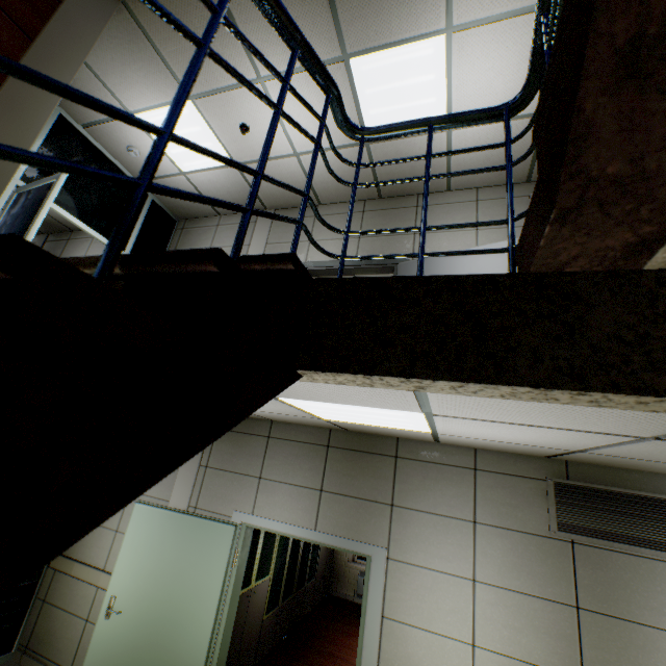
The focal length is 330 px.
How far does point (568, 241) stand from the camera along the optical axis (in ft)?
2.39

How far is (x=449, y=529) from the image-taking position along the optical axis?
333 centimetres

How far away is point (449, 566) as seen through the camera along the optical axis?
3.21 m

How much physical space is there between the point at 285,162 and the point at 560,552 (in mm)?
5502

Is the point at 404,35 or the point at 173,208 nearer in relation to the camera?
the point at 404,35

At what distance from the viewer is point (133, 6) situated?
3281 millimetres

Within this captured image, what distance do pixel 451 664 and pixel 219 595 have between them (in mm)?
2404

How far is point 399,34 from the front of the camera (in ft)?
10.4

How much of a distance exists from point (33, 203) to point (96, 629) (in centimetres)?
489

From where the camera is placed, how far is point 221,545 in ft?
12.6

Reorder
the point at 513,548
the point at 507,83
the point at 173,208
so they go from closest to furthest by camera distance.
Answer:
the point at 513,548 → the point at 507,83 → the point at 173,208

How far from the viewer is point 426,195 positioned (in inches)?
53.2

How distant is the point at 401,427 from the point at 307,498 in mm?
1823

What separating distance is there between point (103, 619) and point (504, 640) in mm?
4269

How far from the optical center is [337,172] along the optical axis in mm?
4809

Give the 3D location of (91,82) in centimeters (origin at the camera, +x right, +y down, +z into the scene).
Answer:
(-298, -308, 410)

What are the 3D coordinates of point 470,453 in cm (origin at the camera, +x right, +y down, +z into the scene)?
(146, 127, 352)

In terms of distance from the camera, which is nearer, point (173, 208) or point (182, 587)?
point (182, 587)

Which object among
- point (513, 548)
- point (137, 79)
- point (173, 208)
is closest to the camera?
point (513, 548)

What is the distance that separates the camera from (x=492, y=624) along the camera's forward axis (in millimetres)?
2965

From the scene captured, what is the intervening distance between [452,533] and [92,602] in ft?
14.8

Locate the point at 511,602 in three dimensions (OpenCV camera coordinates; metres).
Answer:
(1.60, 2.41, 2.98)

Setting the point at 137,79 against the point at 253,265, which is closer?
the point at 253,265
